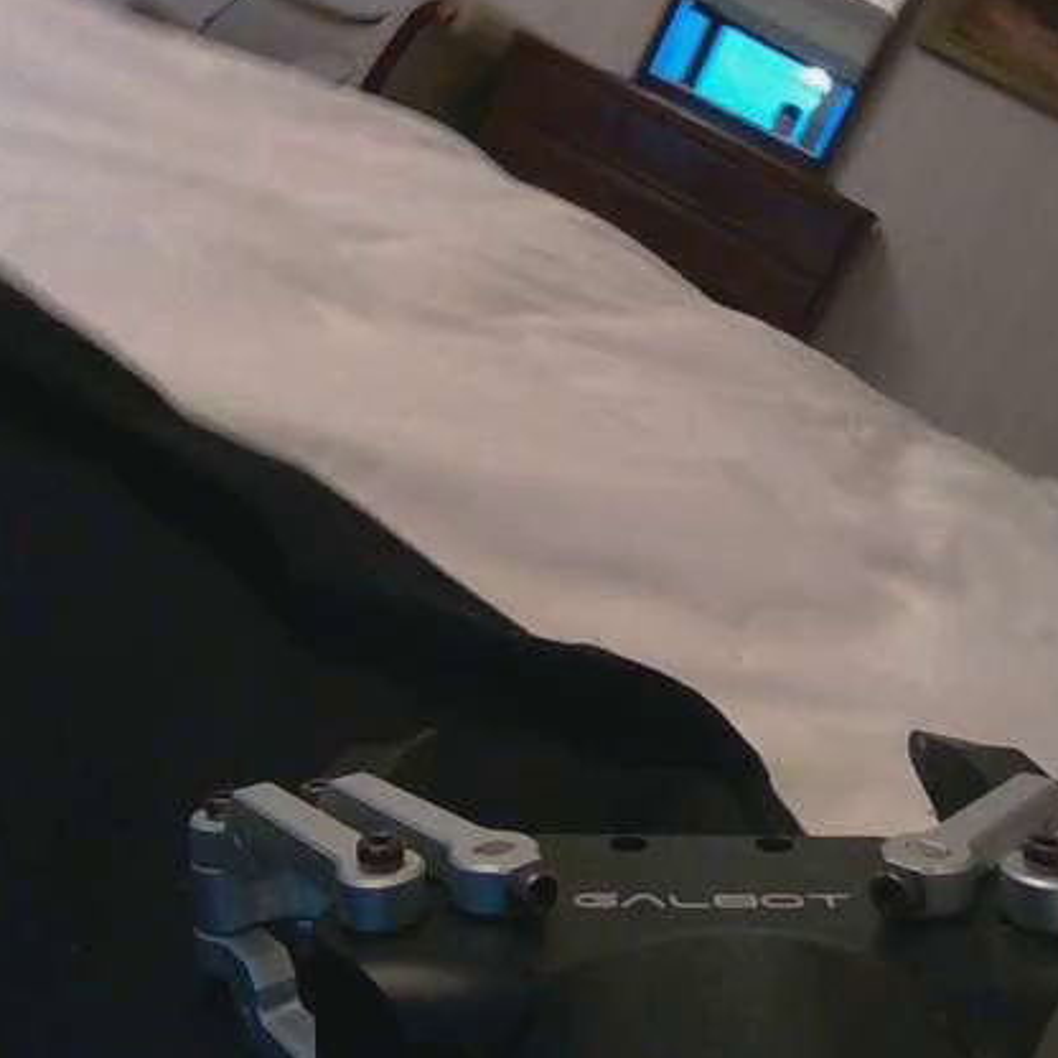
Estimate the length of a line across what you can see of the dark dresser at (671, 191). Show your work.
True size ≈ 112.9 cm
Opposite edges: (491, 101), (841, 276)
Apparent size = sqrt((841 - 491)^2 + (276 - 101)^2) = 391 px
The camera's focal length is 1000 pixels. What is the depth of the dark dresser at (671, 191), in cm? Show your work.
Depth = focal length * true size / apparent size = 1000 * 112.9 / 391 = 288.7 cm
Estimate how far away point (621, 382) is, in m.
0.62
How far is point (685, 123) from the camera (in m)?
2.74
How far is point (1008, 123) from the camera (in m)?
2.97
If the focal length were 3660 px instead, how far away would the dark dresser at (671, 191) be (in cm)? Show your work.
Depth = focal length * true size / apparent size = 3660 * 112.9 / 391 = 1056.8 cm
